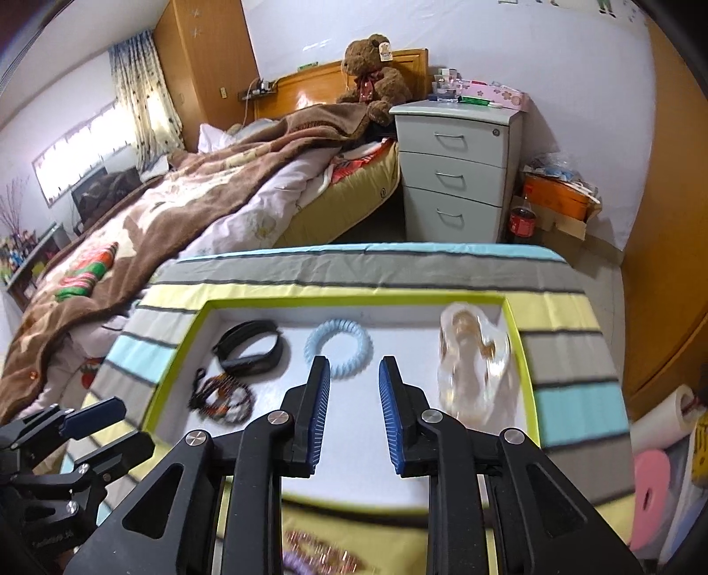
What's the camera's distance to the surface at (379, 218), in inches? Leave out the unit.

44.5

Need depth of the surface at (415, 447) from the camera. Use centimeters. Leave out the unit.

6.8

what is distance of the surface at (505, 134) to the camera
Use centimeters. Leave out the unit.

59.3

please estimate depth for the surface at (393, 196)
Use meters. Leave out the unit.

1.056

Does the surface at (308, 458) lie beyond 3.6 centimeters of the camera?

Yep.

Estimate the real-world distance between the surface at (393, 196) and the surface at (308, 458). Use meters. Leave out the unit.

1.106

